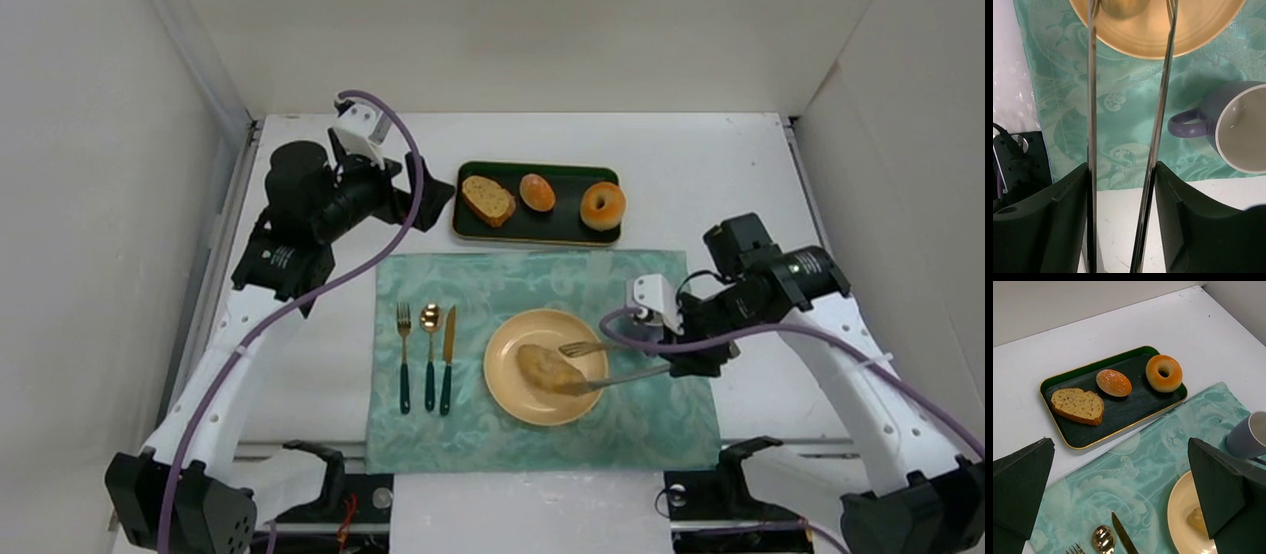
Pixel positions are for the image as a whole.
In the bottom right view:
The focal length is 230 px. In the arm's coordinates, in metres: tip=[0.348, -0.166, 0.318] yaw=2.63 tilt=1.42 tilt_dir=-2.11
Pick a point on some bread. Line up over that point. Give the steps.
Bread: pixel (1196, 520)
Spot straight below the gripper: (1096, 510)
Gap right in the image: about 0.181 m
Gap up in the image: about -0.016 m
Image right, in the arm's axes = (cos(yaw), sin(yaw)) = (cos(2.63), sin(2.63)) = (-0.872, 0.490)
Image up, in the arm's axes = (-sin(yaw), cos(yaw)) = (-0.490, -0.872)
Move = gap right * image right + gap up * image up = 0.181 * (-0.872, 0.490) + (-0.016) * (-0.490, -0.872) = (-0.150, 0.103) m
Goal = tip + move = (0.348, -0.166) + (-0.150, 0.103) = (0.198, -0.063) m
Length of the move = sqrt((-0.150)^2 + 0.103^2) = 0.182 m
Lined up before moving (within 0.02 m)? 0.182 >= 0.02, so no
